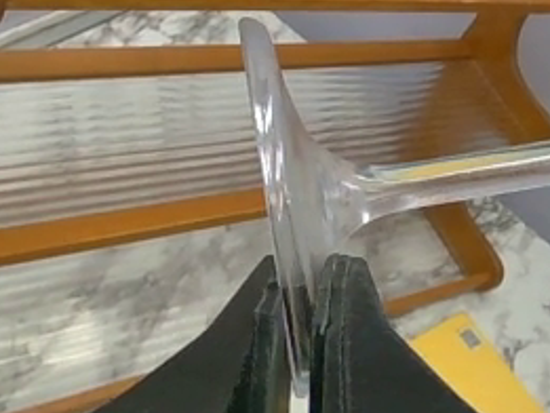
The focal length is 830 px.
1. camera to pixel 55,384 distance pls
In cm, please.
around 56.7 cm
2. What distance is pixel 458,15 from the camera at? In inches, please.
around 32.1 in
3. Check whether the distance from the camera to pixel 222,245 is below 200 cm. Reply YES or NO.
YES
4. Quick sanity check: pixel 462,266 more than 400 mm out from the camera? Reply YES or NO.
YES
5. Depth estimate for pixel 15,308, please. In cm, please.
around 58.9 cm
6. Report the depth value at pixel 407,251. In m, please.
around 0.778 m
